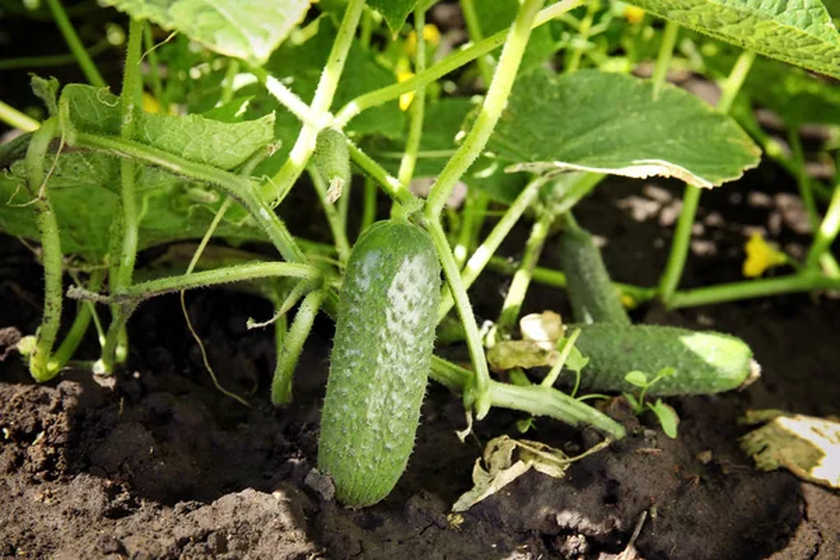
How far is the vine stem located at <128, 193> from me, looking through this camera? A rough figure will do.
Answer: Approximately 51 cm.
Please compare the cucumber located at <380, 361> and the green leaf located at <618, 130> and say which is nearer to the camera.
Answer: The cucumber.
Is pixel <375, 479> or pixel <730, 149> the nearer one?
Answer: Pixel <375, 479>.
